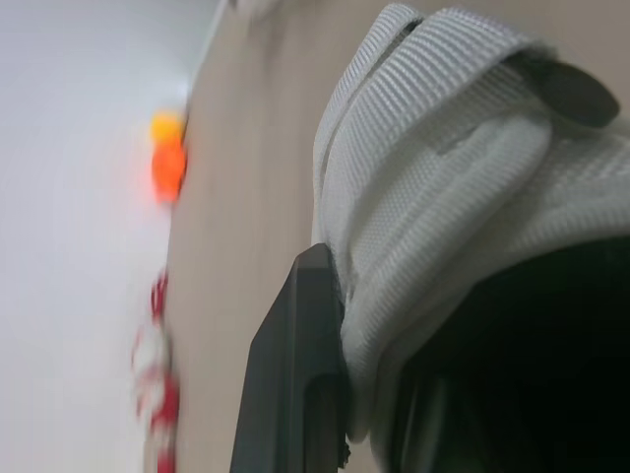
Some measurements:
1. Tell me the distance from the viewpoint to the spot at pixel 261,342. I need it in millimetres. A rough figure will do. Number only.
66
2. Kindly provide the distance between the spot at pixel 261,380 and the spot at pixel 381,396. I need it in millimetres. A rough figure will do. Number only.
20
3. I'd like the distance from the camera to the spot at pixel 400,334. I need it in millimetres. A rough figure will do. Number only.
61
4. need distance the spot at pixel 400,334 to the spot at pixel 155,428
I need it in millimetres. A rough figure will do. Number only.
543
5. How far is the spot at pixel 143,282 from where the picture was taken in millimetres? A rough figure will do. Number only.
698
